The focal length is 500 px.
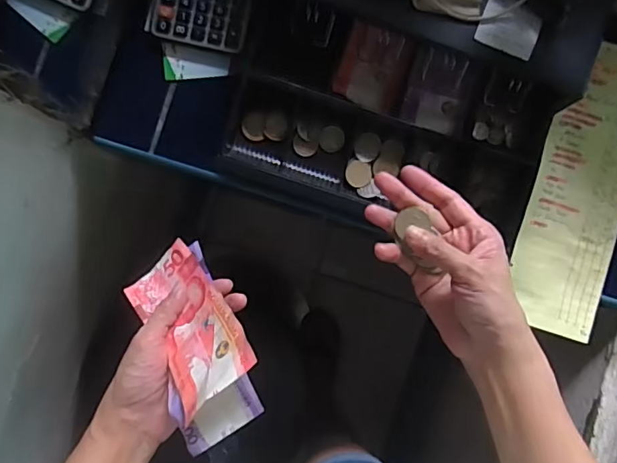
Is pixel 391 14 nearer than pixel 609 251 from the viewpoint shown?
Yes

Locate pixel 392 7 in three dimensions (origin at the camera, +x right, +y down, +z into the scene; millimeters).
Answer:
(81, -213, 484)

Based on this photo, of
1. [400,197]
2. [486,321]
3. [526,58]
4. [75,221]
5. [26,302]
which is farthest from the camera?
[75,221]

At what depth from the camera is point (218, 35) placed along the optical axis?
0.55 meters

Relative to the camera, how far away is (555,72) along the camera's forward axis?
49.5 cm

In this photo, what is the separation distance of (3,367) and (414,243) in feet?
1.54

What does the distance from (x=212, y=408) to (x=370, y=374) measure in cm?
100.7

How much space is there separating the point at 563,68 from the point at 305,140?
0.26 meters

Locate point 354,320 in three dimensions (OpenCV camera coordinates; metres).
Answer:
(0.123, 0.239, 1.318)

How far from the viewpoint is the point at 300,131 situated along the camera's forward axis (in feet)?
1.67

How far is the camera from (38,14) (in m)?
0.56

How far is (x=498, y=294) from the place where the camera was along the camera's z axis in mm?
333

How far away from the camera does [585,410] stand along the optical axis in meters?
0.59

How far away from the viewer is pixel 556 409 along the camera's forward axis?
1.092 feet

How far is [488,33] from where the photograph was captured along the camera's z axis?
47.0cm

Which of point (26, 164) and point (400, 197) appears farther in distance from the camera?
point (26, 164)

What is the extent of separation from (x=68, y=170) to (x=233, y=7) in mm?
252

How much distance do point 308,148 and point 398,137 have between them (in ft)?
0.30

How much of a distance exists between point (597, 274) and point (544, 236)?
75 mm

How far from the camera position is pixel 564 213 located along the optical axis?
55.3 cm

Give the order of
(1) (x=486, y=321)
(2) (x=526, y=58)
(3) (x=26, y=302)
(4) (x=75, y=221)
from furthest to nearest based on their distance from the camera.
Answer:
(4) (x=75, y=221) → (3) (x=26, y=302) → (2) (x=526, y=58) → (1) (x=486, y=321)

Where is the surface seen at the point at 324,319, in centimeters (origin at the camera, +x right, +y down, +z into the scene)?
(4.4, 23.6, 131.3)

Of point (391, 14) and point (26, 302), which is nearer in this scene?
point (391, 14)
